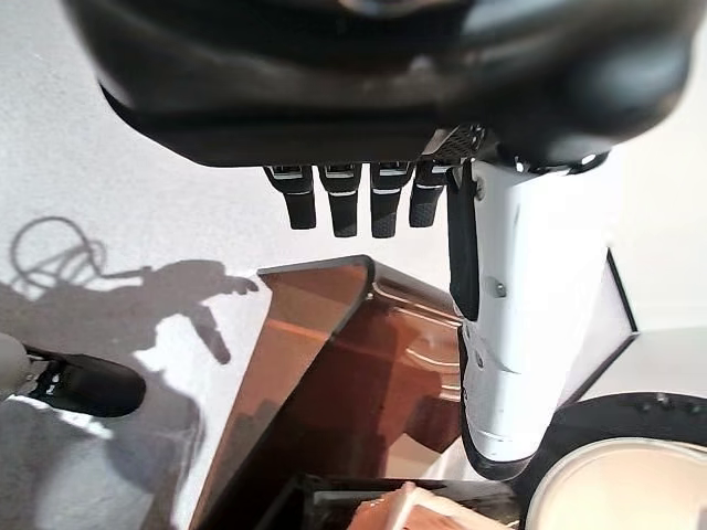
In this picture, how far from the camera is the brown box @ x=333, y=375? 0.329 meters.
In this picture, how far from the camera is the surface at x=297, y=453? 0.377 meters.
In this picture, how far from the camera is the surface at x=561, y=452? 0.414 meters.
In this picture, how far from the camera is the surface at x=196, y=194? 0.576 meters.
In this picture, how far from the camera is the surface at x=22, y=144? 0.454 meters.
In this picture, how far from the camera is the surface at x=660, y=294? 1.538 meters.
